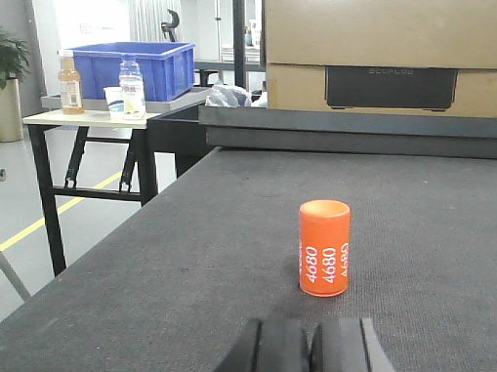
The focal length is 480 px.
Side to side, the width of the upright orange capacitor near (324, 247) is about 45 millimeters.
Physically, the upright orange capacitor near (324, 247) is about 89 millimeters in length.
